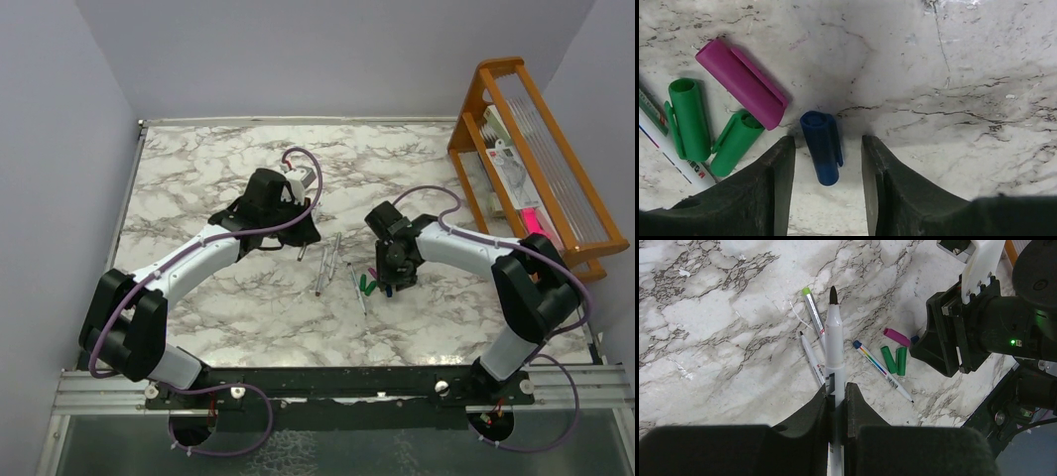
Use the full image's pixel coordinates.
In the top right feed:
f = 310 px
What width must the gripper clear to close on the magenta cap seen at <740, 83> (millimeters)? A rough figure will do. 14 mm
Width across the blue cap seen at <821, 145>, please. I need it in millimeters. A rough figure will do. 15 mm
real length of the magenta cap seen at <740, 83> (millimeters)? A rough figure will do. 40 mm
The magenta cap seen at <740, 83> and the blue cap seen at <821, 145>: distance (millimeters)? A rough figure will do. 43 mm
How far from the camera would you say the magenta cap seen at <740, 83> is (millimeters)? A rough figure will do. 120 mm
Distance of the blue cap seen at <821, 145> from the lens (millimeters)? A rough figure will do. 137 mm
